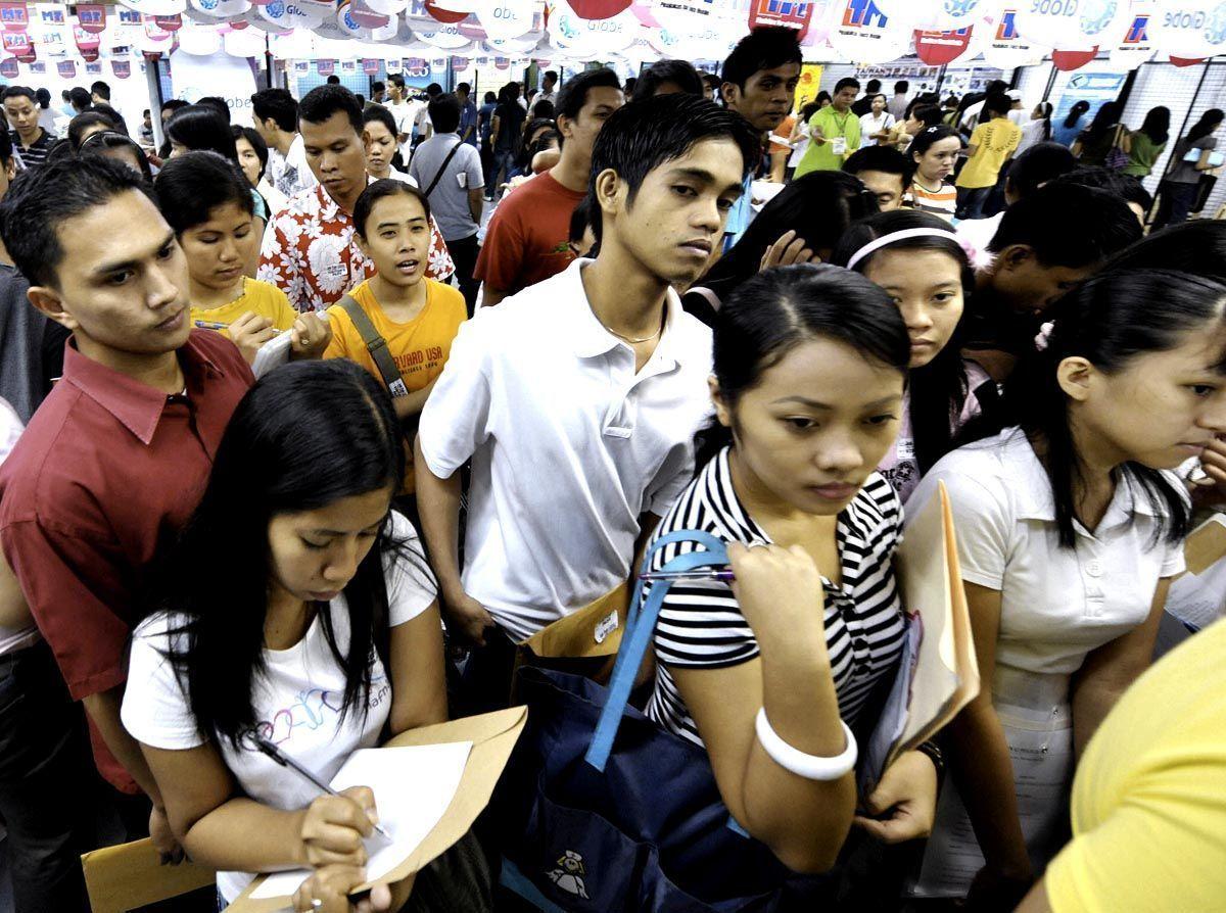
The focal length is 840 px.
Measured in 3D, the distance from the white plastic bracelet at x=803, y=759 to the spot at x=269, y=517 is 476 millimeters.
Measured in 3D, the distance from the blue ballpoint pen at x=301, y=771 to the white headband at x=900, y=238 is 864 millimeters.
Measured in 3D, the distance from the spot at x=659, y=389 to the spot at x=538, y=362 is 148 millimeters.
Relative to the camera, the spot at x=538, y=362 sits at a depth of 962 millimeters.
Measured from the camera, the closer of the blue ballpoint pen at x=301, y=771 and the white headband at x=900, y=238 is the blue ballpoint pen.
